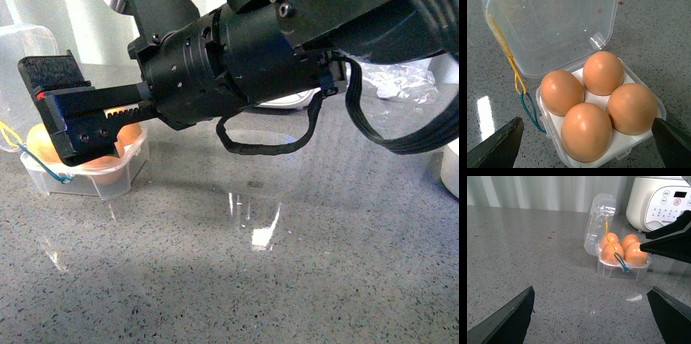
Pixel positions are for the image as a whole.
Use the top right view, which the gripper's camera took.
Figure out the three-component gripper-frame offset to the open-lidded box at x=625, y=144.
34 mm right, 32 mm down and 9 mm forward
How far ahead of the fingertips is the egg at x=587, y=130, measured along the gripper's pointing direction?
around 6 mm
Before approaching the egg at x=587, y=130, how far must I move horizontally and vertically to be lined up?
3 mm right and 13 mm down
